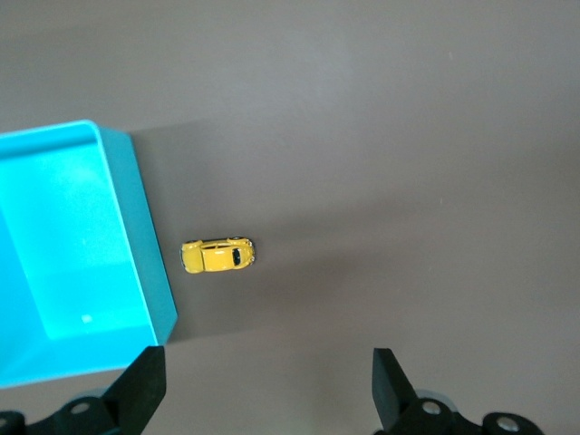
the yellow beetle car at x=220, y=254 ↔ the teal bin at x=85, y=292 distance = 0.243 m.
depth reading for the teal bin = 0.559 m.
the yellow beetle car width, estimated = 0.047 m.
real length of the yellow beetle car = 0.108 m.
